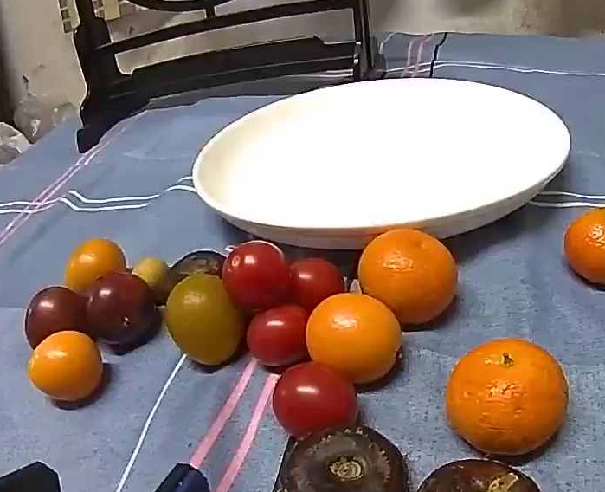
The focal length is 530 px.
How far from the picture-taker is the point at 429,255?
23.0 centimetres

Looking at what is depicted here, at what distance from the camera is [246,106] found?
58.1cm

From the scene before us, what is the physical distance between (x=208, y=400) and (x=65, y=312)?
0.329ft

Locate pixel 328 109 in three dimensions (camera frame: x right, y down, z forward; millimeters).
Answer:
(19, -120, 459)

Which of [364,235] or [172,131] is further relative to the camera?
[172,131]

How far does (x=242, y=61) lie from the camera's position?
0.588m

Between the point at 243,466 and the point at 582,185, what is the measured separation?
27.5 cm

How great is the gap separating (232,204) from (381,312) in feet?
0.580

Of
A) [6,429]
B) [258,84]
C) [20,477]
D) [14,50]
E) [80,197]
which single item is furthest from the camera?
[14,50]

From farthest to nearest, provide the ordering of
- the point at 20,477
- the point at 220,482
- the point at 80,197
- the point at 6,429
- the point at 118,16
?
the point at 118,16
the point at 80,197
the point at 6,429
the point at 220,482
the point at 20,477

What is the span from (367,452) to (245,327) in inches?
3.83

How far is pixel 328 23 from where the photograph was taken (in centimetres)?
120.3

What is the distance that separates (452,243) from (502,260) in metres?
0.031

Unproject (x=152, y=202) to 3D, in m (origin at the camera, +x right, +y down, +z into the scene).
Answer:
(-0.121, -0.037, 0.416)

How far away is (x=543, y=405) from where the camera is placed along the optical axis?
0.158 m

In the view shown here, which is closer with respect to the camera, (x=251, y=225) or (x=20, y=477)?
(x=20, y=477)

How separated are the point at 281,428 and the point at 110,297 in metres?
0.117

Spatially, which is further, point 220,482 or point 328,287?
point 328,287

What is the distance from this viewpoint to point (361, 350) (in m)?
0.204

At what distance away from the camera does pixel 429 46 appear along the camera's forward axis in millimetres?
659

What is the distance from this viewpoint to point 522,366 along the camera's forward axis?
16.6cm

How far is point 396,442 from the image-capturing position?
0.188 metres

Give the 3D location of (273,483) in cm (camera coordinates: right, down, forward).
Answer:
(-1.4, 8.9, 18.9)
